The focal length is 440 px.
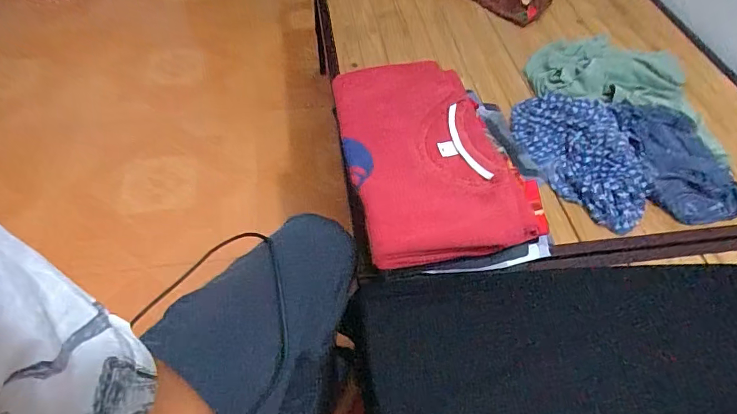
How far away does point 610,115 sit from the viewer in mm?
754

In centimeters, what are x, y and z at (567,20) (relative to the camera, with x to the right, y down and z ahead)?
(45.4, -42.5, 101.2)

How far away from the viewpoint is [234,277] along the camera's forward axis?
53.0cm

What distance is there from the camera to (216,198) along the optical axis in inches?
46.90

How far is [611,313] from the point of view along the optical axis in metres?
0.591

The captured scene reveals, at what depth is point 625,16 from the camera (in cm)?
100.7

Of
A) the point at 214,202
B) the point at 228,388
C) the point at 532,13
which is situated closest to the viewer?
the point at 228,388

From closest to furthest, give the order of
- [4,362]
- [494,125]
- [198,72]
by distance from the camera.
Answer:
1. [4,362]
2. [494,125]
3. [198,72]

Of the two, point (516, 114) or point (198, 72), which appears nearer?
point (516, 114)

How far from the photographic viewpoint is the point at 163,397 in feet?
1.011

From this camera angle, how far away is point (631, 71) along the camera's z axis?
2.707 ft

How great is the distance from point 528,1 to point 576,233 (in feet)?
2.060

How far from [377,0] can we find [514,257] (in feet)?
2.260

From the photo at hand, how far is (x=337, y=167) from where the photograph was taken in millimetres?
1173

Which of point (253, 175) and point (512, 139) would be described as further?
point (253, 175)

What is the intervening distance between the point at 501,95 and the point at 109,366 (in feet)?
3.247

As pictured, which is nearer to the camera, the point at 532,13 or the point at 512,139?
the point at 512,139

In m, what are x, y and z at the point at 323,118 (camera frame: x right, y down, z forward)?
(-0.128, -0.255, 1.276)

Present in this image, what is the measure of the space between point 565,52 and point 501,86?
0.659 feet

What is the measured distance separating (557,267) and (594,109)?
0.314 m

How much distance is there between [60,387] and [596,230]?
0.676 m

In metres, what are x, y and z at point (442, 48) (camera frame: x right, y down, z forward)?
(0.172, -0.368, 1.028)

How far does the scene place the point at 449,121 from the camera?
2.194 ft
